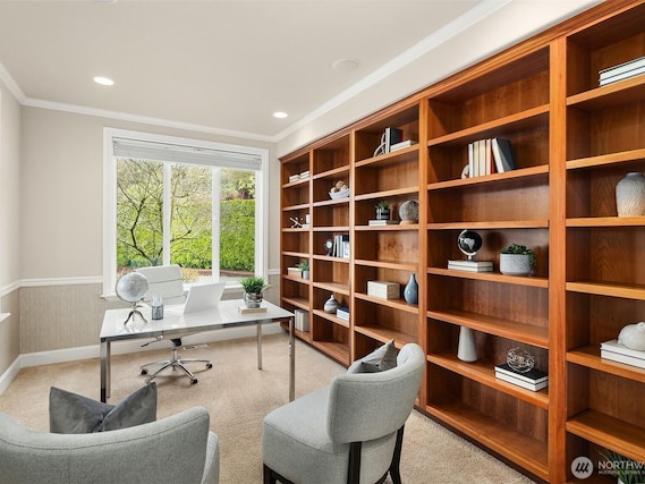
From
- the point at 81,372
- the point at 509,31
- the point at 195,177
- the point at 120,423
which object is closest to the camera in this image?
the point at 120,423

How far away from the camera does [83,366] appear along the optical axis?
11.3 ft

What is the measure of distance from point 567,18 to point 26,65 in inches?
145

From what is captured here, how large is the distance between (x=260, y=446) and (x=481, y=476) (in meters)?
1.28

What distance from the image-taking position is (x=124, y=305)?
12.6 feet

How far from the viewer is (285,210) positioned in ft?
15.7

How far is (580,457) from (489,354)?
2.34 ft

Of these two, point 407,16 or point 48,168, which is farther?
point 48,168

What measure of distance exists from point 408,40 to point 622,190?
161cm

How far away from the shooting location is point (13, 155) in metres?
3.12

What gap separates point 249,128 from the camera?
4390mm

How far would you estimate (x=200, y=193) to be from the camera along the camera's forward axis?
440 centimetres

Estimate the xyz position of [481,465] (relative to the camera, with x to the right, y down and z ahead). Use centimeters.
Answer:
(91, 129, 206)

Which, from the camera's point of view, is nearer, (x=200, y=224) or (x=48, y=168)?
(x=48, y=168)

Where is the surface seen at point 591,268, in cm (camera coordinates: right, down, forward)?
(143, 14, 193)

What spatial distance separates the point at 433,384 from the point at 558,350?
102cm

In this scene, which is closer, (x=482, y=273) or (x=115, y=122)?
(x=482, y=273)

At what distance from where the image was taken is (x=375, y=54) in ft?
8.65

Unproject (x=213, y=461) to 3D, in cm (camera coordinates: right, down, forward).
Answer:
(-41, 83, 132)

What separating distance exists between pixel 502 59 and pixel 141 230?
150 inches

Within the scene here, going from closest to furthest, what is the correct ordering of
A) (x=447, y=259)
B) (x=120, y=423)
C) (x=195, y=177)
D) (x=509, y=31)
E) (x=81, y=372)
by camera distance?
1. (x=120, y=423)
2. (x=509, y=31)
3. (x=447, y=259)
4. (x=81, y=372)
5. (x=195, y=177)

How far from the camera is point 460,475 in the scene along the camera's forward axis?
77.3 inches

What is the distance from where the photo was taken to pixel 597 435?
1.67 m
